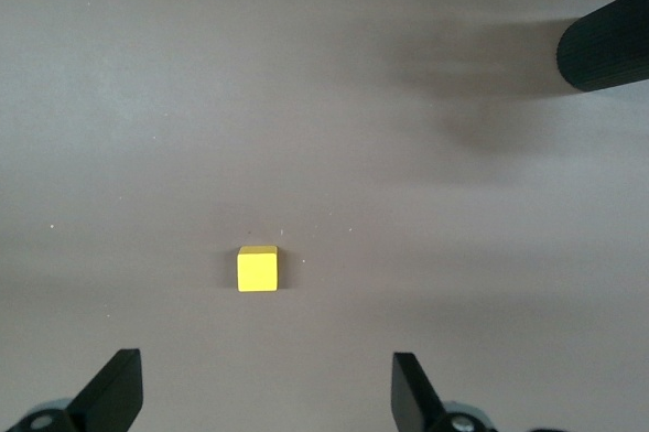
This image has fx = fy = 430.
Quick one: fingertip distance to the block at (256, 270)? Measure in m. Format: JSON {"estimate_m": 0.381}
